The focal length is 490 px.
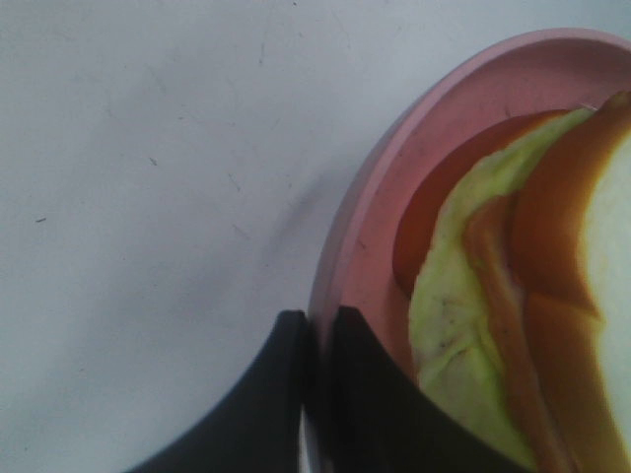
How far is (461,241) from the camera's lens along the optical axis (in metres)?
0.129

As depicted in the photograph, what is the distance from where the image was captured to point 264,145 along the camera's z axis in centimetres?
27.1

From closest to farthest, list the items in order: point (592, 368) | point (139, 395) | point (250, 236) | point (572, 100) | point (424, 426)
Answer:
point (424, 426) → point (592, 368) → point (572, 100) → point (139, 395) → point (250, 236)

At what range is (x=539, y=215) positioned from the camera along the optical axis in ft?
0.406

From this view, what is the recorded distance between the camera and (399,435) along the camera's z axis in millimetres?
68

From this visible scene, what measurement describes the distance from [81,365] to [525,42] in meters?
0.216

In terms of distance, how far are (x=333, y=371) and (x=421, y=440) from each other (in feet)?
0.113

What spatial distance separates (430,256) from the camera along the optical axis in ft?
0.419

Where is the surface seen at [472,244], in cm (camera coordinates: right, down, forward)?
(4.1, 0.7, 12.8)

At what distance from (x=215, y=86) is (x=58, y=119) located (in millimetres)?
76

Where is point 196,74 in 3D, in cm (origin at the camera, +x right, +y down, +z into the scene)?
(-6.1, -7.3, 25.2)

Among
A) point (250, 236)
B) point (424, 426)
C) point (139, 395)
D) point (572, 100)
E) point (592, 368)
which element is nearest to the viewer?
point (424, 426)

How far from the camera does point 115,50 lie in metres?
0.233

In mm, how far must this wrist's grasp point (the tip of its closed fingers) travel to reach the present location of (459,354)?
39

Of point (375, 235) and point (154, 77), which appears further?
point (154, 77)

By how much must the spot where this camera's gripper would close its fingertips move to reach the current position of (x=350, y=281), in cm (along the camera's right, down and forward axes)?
(0.9, -1.4, 1.3)

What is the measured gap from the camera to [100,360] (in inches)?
8.91

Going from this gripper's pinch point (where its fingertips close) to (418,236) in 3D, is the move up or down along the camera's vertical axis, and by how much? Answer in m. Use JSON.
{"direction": "up", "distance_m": 0.026}

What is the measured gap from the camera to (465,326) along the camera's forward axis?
13.1 cm

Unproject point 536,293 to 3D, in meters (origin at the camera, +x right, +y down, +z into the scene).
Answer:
(0.056, 0.019, 0.127)

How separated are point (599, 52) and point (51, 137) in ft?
0.702

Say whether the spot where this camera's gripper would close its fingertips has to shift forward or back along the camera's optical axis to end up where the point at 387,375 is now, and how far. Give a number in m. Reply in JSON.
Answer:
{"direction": "back", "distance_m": 0.035}

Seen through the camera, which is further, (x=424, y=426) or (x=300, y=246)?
(x=300, y=246)

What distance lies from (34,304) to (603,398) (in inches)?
8.37

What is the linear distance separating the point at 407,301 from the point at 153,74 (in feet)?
0.573

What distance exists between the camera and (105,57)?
231mm

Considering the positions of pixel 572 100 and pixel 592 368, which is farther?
pixel 572 100
